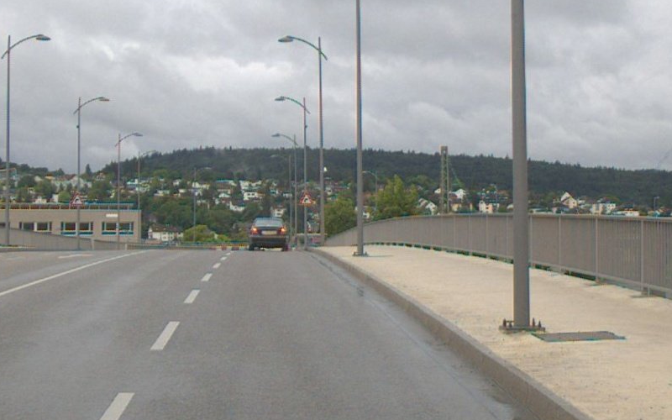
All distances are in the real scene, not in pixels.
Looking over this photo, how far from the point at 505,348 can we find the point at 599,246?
9.54 meters

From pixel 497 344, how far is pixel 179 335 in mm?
3419

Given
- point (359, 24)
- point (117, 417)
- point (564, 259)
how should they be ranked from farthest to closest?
point (359, 24) → point (564, 259) → point (117, 417)

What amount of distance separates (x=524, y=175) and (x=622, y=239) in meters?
5.91

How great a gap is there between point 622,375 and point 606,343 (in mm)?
2028

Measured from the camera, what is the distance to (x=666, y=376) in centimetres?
862

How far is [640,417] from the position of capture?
7.28 m

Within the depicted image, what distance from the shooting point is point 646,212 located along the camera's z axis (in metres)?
18.0

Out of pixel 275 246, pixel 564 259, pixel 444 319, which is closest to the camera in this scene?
pixel 444 319

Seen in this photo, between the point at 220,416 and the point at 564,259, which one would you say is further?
the point at 564,259

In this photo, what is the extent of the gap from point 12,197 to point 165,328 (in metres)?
44.7

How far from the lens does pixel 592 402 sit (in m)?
8.20

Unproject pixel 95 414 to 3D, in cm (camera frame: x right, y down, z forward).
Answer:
(-141, 115, 795)

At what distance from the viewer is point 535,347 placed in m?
10.9

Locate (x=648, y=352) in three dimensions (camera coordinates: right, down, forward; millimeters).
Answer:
(2300, 1000, 10100)

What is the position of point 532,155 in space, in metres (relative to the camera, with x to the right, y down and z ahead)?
(2.03, -0.53, 14.03)

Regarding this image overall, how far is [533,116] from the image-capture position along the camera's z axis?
13.8m

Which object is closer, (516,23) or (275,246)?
(516,23)

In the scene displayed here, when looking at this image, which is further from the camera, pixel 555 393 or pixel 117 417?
pixel 555 393

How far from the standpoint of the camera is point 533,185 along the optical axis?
1398 cm

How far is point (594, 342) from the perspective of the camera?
36.4ft

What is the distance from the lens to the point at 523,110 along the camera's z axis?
13817 millimetres

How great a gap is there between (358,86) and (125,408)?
93.5 feet
